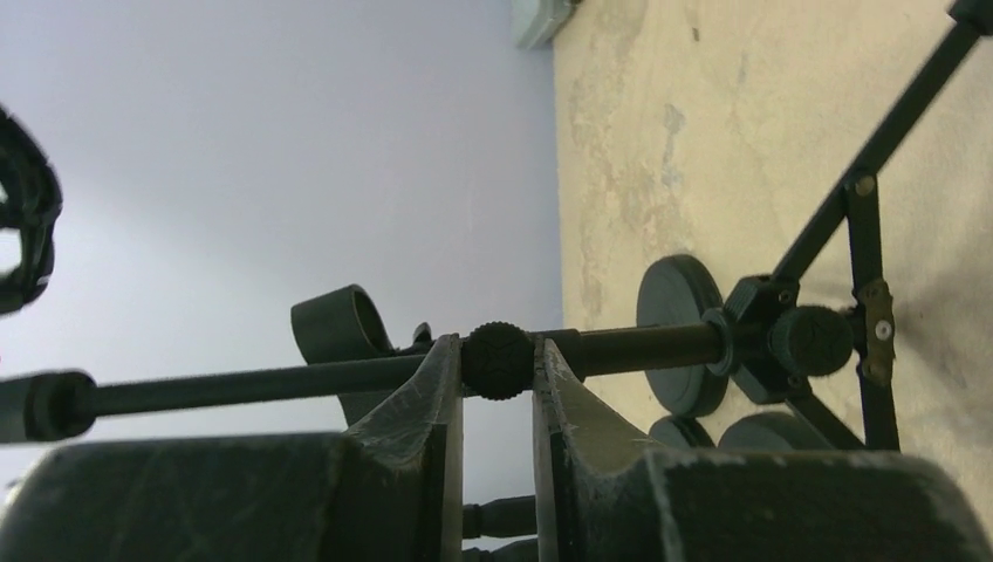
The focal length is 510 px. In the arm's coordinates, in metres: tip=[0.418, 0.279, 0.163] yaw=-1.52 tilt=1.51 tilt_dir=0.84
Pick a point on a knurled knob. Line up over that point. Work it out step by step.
Knurled knob: pixel (497, 362)
Where the gripper would land: (771, 371)
Gap right in the image ≈ 0.013 m (measured parallel to the ground, though from here the point appears left of the landing spot)
Gap up in the image ≈ 0.007 m
Image right, in the arm's axes = (cos(yaw), sin(yaw)) = (cos(-1.52), sin(-1.52)) = (0.051, -0.999)
Image up, in the arm's axes = (-sin(yaw), cos(yaw)) = (0.999, 0.051)
Move = gap right × image right + gap up × image up = 0.013 × (0.051, -0.999) + 0.007 × (0.999, 0.051) = (0.008, -0.013) m
New position = tip + move = (0.418, 0.279) + (0.008, -0.013) = (0.426, 0.266) m
Distance to move = √(0.008² + (-0.013)²) = 0.015 m
Lined up already (within 0.02 m)? 0.015 < 0.02, so yes
